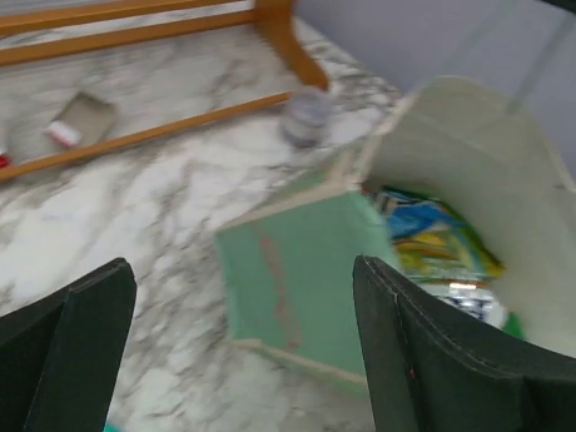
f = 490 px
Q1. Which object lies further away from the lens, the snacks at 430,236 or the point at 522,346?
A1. The snacks at 430,236

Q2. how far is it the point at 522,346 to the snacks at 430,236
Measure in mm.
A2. 336 mm

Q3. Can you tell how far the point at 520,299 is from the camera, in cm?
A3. 40.5 cm

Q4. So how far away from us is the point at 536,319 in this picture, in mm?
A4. 400 mm

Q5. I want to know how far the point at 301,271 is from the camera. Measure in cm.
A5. 31.4 cm

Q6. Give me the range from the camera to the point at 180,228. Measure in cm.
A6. 51.3 cm

